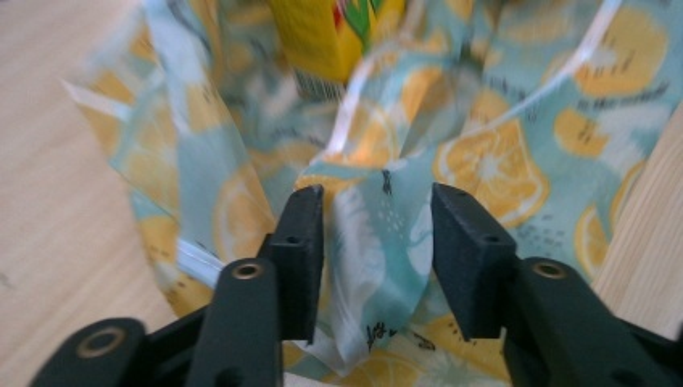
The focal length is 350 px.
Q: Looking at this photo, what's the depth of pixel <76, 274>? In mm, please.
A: 189 mm.
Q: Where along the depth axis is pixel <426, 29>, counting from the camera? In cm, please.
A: 19.9 cm.
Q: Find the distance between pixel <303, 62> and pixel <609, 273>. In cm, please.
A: 17.6 cm.
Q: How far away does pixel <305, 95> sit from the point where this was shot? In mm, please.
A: 211 mm.
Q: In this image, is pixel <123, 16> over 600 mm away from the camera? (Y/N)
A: N.
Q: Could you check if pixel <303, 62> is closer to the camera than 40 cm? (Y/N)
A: Y.
